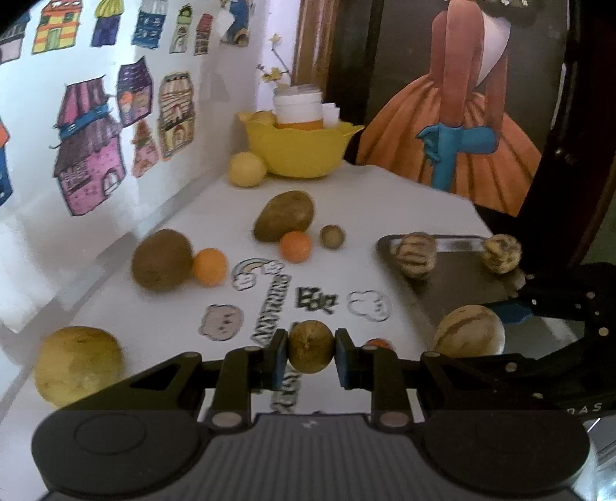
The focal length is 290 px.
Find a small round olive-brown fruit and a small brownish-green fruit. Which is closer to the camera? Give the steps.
Small round olive-brown fruit: at (311, 340), depth ≈ 13.7 cm
Small brownish-green fruit: at (332, 235), depth ≈ 31.8 cm
Comparison: 13.7 < 31.8
Closer: small round olive-brown fruit
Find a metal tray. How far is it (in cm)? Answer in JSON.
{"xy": [461, 280], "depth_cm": 30.7}
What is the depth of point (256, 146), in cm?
44.1
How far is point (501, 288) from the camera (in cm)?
30.0
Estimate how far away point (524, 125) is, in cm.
61.4
